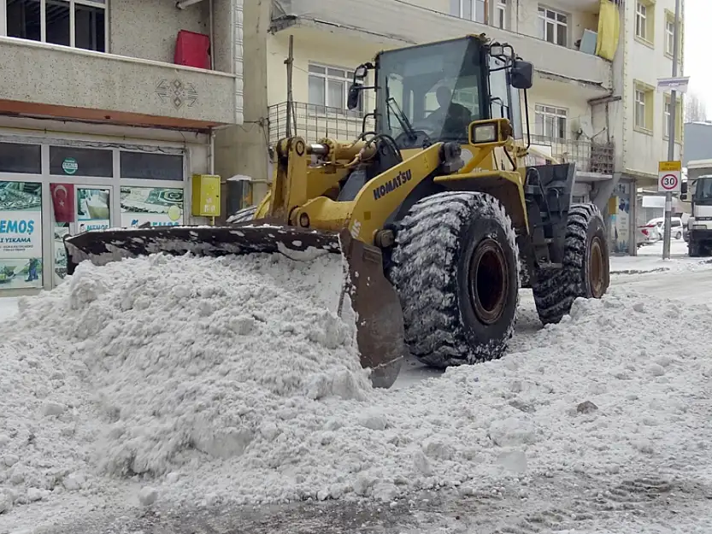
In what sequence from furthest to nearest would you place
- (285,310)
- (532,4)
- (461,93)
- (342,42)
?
(532,4), (342,42), (461,93), (285,310)

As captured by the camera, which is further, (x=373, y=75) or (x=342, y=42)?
(x=342, y=42)

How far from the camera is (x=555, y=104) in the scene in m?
25.3

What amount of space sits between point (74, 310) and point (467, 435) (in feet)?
8.77

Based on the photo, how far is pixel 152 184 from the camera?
15.2 metres

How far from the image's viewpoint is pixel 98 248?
20.0 ft

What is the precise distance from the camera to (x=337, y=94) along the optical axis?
707 inches

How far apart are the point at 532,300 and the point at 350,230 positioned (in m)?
6.04

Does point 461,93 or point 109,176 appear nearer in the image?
point 461,93

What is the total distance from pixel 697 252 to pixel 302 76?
14.5m

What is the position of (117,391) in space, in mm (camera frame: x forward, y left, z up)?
(4272, 1305, -684)

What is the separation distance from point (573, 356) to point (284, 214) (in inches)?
93.9

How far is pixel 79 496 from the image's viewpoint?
11.4 feet

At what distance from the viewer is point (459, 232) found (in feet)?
18.4

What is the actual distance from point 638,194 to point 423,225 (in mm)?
34127

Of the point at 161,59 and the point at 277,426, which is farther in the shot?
the point at 161,59

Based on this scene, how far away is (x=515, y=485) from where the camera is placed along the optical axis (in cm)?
363

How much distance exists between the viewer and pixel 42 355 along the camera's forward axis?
4621 mm

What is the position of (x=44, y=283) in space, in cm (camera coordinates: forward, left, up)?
(1388, 556, -29)

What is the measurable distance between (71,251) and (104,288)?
1.46m

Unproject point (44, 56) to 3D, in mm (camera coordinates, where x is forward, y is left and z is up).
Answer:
(12553, 5028, 3400)

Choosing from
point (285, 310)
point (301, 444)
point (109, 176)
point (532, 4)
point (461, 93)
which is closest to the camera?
point (301, 444)

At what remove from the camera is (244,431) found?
374cm
